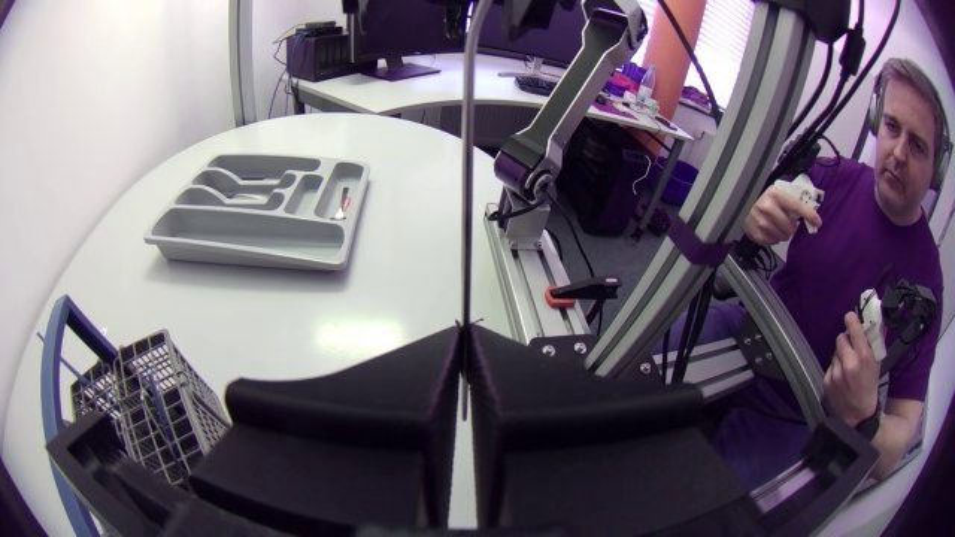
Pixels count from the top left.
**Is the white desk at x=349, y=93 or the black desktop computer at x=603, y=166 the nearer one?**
the white desk

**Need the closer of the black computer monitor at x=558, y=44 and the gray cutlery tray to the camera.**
the gray cutlery tray

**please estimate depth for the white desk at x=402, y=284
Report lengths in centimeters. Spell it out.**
forty-five centimetres

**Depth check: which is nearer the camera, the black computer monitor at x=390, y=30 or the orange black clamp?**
the orange black clamp

